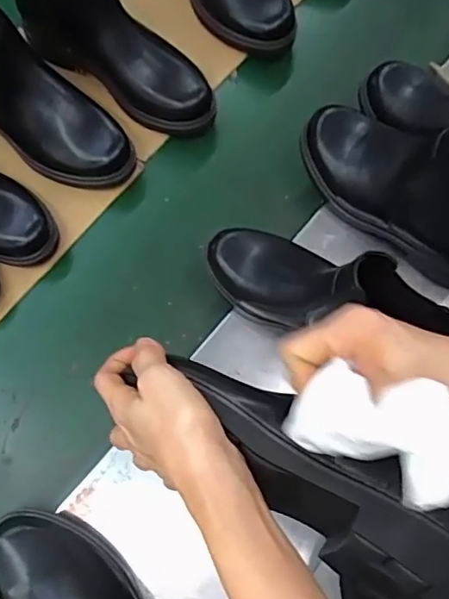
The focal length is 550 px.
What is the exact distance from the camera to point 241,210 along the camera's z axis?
669 mm

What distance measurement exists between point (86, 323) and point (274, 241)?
225 mm

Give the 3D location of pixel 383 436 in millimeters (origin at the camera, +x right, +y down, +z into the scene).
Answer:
(75, 66, 261)

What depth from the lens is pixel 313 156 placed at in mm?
635

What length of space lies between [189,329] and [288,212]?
0.18 meters

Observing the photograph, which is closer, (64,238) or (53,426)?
(53,426)

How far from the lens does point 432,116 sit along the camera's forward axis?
59.5 centimetres

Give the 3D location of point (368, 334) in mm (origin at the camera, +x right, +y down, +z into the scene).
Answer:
(75, 20, 294)

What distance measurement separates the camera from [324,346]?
0.30m

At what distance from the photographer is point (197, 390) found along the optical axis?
1.023 ft

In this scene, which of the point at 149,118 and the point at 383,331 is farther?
the point at 149,118

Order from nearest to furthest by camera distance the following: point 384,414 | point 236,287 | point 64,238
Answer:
point 384,414 → point 236,287 → point 64,238

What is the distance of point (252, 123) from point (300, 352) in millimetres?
481

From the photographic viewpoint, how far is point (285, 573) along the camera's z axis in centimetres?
26.5

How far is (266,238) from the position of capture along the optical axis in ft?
1.90

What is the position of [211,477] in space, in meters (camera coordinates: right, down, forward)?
(-0.007, 0.093, 0.277)

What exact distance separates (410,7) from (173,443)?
2.436 feet

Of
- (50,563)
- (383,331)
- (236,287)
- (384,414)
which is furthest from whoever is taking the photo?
(236,287)

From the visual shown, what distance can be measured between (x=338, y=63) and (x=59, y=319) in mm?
479

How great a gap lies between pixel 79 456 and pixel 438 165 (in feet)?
1.51

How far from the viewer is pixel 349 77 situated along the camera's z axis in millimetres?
746

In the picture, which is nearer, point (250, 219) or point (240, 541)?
point (240, 541)

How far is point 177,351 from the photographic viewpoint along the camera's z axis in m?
0.61
